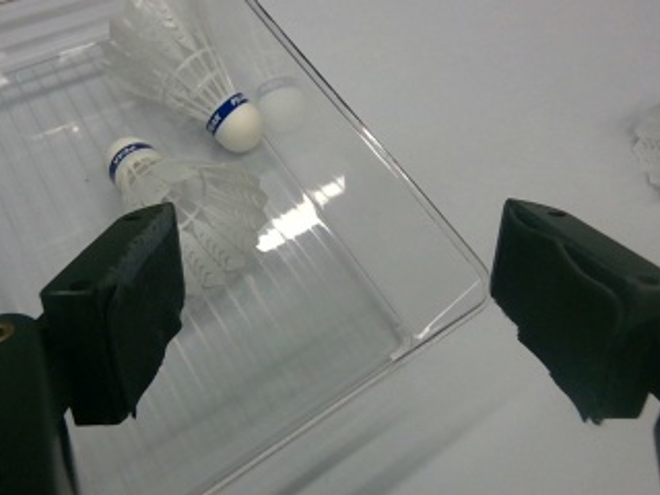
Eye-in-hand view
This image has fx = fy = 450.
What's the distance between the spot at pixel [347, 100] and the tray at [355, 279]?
12 centimetres
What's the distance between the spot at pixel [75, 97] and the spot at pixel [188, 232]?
11 centimetres
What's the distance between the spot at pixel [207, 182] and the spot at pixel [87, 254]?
13 centimetres
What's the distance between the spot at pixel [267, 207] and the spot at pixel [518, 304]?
16 centimetres
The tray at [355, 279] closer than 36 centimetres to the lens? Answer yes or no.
Yes
